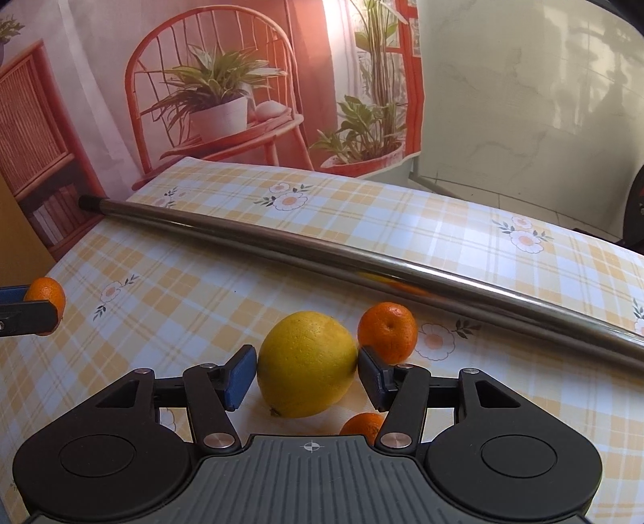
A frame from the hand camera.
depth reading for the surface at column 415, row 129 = 93.1 cm
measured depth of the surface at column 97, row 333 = 24.5 cm
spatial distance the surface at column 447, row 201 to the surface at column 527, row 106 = 98.5 cm
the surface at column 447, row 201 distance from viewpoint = 31.1 cm
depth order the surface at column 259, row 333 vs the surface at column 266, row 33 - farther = The surface at column 266, row 33
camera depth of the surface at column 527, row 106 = 75.9 cm
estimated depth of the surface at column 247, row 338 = 22.1 cm
